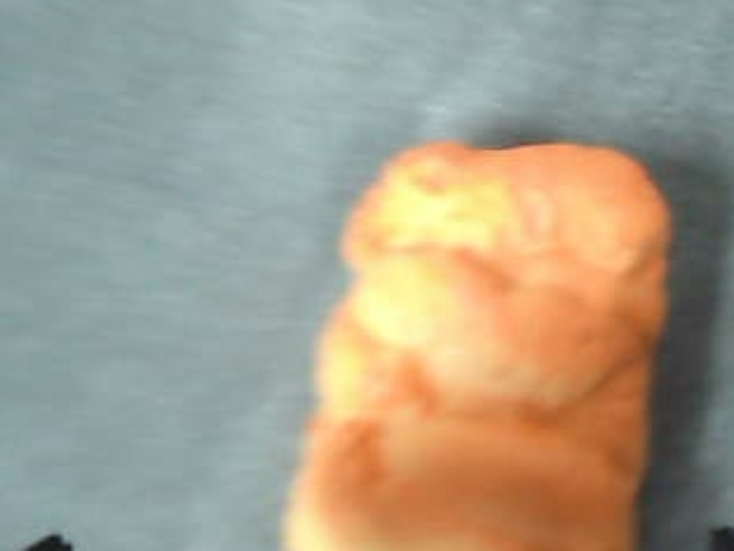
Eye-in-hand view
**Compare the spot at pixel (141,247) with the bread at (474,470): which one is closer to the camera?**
Looks like the bread at (474,470).

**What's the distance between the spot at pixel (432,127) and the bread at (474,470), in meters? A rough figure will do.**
I'd say 0.08 meters.

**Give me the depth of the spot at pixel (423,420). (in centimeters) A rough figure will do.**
That's 17 centimeters.

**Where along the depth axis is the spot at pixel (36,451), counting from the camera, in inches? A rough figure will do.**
Maybe 9 inches.

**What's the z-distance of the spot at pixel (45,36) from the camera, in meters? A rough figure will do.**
0.25 meters from the camera.

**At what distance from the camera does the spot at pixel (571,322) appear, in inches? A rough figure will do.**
I'd estimate 7 inches.

